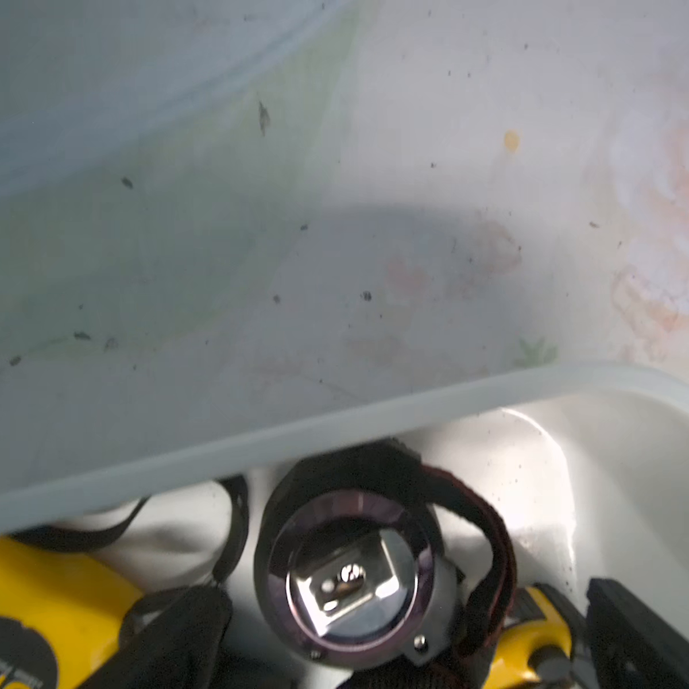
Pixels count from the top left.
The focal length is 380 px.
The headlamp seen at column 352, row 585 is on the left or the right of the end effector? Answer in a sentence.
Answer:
The answer is left.
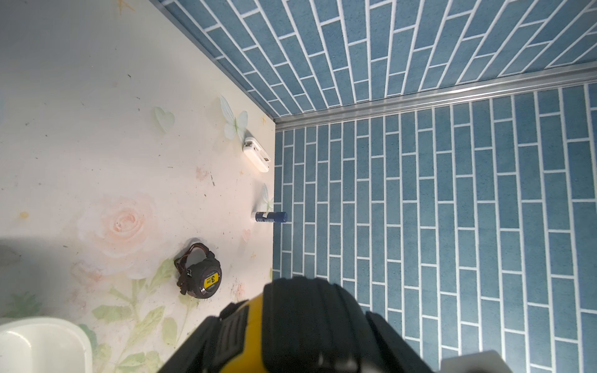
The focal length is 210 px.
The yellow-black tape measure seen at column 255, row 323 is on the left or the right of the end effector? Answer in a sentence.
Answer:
The answer is left.
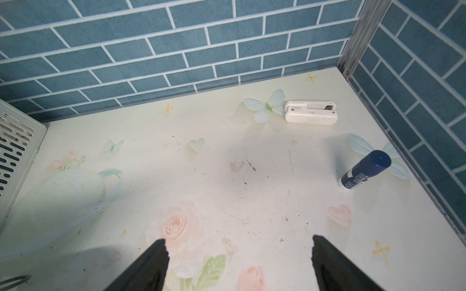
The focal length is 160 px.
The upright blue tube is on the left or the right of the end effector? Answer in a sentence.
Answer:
The answer is right.
